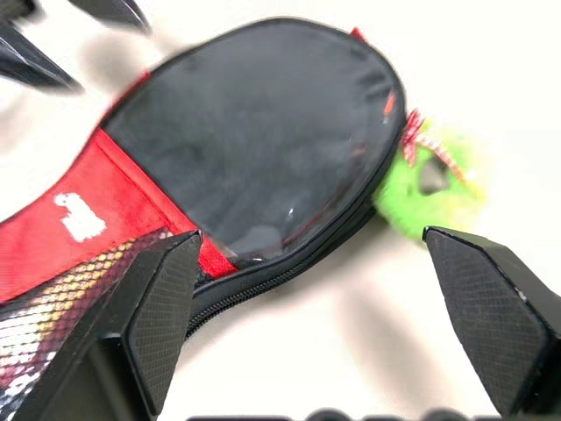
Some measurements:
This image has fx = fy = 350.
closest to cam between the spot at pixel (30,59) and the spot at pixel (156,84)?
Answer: the spot at pixel (30,59)
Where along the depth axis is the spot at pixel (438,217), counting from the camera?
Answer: 14.9 cm
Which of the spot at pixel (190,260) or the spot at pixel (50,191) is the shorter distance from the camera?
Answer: the spot at pixel (190,260)
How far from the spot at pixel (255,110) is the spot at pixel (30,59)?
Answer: 11.5 cm
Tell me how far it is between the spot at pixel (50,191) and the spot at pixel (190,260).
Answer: 15.7 cm
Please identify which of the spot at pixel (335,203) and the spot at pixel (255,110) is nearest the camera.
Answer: the spot at pixel (335,203)
